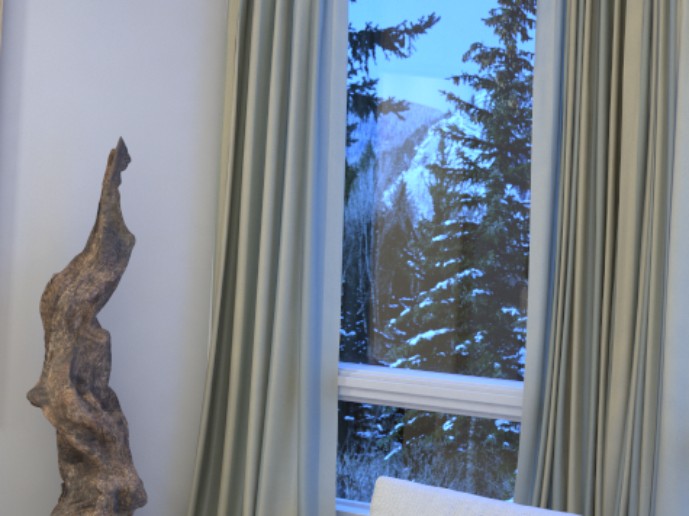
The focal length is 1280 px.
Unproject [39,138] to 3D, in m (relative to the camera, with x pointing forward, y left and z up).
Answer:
(3.48, 0.80, 0.32)

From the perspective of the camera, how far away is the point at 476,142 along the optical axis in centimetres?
326

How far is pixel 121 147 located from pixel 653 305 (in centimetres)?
141

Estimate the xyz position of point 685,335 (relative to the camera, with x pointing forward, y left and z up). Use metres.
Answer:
(2.64, -0.71, -0.16)

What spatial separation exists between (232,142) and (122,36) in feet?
1.37

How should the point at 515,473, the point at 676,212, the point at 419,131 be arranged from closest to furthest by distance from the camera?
the point at 676,212
the point at 515,473
the point at 419,131

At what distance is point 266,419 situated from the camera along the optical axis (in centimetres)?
339

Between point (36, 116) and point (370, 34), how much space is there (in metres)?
0.91

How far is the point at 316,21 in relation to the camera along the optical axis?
3320 millimetres

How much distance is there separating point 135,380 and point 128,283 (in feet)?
0.87

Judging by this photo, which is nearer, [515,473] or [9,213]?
[515,473]

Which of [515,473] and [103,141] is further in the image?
[103,141]

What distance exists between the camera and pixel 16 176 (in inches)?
137

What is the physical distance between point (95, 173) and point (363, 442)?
3.33 feet

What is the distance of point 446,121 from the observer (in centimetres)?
331

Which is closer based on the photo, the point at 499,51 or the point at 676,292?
the point at 676,292

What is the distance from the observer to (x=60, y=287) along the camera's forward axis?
3.30 metres

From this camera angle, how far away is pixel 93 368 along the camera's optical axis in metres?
3.34

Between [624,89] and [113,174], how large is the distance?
4.29 feet

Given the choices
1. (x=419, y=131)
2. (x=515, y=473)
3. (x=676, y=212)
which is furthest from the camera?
(x=419, y=131)

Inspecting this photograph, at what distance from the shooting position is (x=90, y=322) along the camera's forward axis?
3.31 meters

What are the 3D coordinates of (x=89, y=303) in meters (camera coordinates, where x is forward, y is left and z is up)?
(3.29, 0.63, -0.11)

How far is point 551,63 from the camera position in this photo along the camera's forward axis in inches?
119
